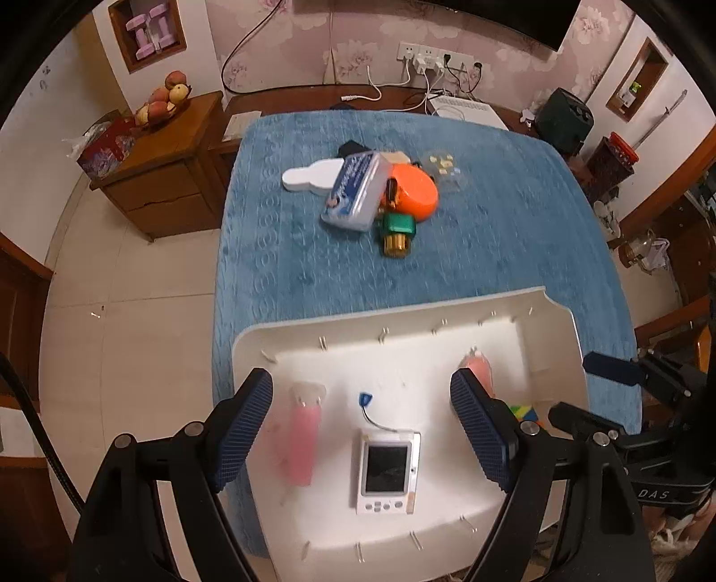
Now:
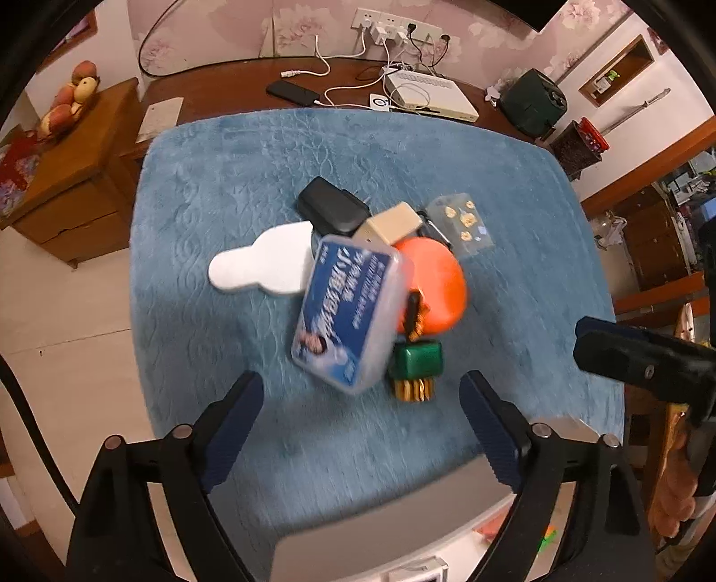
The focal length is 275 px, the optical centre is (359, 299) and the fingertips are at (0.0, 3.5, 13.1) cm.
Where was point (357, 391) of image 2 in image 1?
[352, 225]
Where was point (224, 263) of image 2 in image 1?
[291, 172]
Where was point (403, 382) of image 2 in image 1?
[388, 238]
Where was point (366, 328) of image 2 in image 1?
[359, 185]
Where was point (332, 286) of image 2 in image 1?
[346, 174]
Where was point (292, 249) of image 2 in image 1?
[331, 169]
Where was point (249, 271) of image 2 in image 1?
[305, 178]
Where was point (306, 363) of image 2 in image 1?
[328, 216]
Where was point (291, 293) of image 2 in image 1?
[328, 188]
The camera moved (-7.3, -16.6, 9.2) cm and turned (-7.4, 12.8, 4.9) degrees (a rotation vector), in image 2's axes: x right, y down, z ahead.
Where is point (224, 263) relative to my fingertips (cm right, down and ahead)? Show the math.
Same point in image 1: (291, 172)
Lens distortion: too large to triangulate
Estimated depth ≈ 18.1 cm
Right of the camera ≈ -9.7 cm
Down from the camera ≈ -2.6 cm
From the fingertips = (right, down, depth) − fingertips = (-9.7, -2.6, 18.1) − (0.0, 3.5, 13.1) = (-9.7, -6.1, 5.0) cm
Between the fingers? no
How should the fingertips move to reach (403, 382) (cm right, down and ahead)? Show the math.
Same point in image 1: (388, 238)
Lens distortion: small
Without the rotation = (388, 238) rotated by (7.4, -12.8, -4.9) degrees = (319, 199)
Parallax in y = 199 − 382 = -183 px
Pixels from centre = 199 − 299 = -100 px
Depth = (focal length × move down − pixels from centre × move ahead) ÷ parallax = (275 × (-16.6) − (-100) × 9.2) ÷ (-183) = (-4565 − (-920)) ÷ (-183) = -3645 ÷ (-183) = 19.9 cm
Right of the camera ≈ 3.4 cm
Down from the camera ≈ 6.2 cm
From the fingertips = (right, down, depth) − fingertips = (3.4, 6.2, 19.9) − (0.0, 3.5, 13.1) = (3.4, 2.7, 6.8) cm
Between the fingers? no
